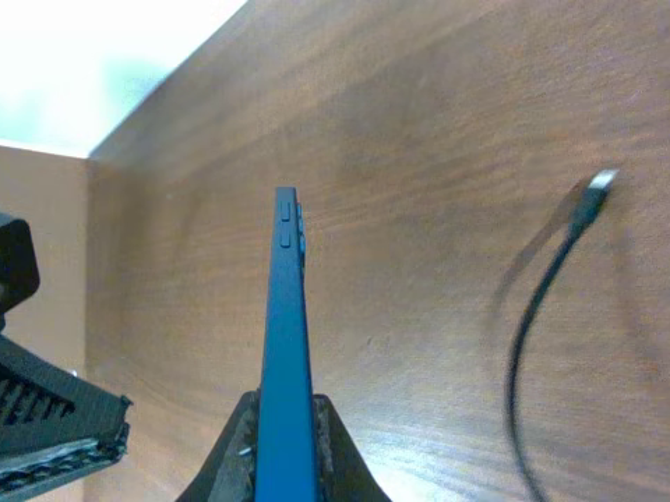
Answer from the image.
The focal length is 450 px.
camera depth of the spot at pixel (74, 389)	13.9 cm
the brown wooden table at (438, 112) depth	28.0 cm
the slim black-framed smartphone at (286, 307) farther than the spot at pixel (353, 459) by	3.7 cm
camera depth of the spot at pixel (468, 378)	25.7 cm
